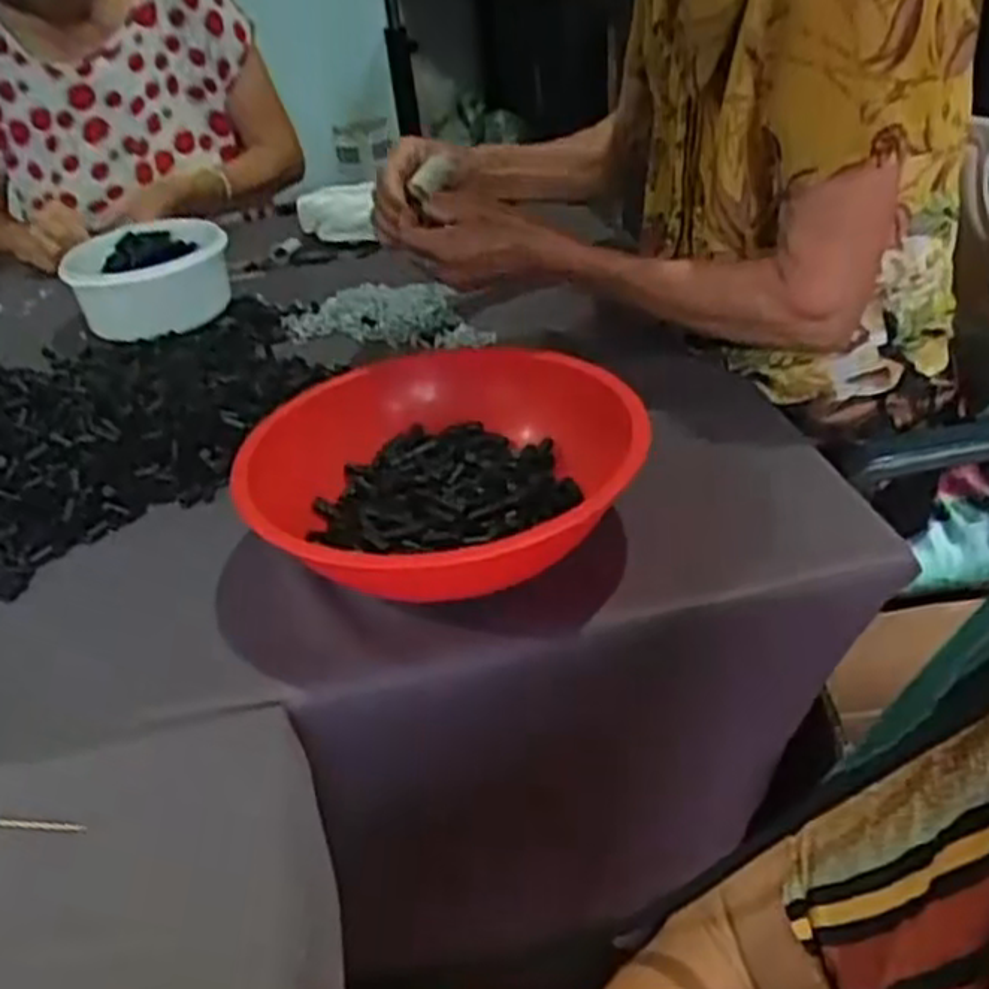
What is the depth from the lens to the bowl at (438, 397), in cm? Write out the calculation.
Edges: (230, 471), (641, 468)
True size parallel to the image plane ≈ 25.1 cm
Size in pixels = √((641 − 230)² + (471 − 468)²) = 411 px
Focal length ≈ 1020 px
Distance from the camera = focal length × true size / size in pixels = 1020 × 25.1 / 411 = 62.3 cm
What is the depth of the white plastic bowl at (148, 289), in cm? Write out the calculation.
Edges: (59, 277), (229, 277)
True size parallel to the image plane ≈ 16.8 cm
Size in pixels = 229 − 59 = 170 px
Distance from the camera = focal length × true size / size in pixels = 1020 × 16.8 / 170 = 100.8 cm
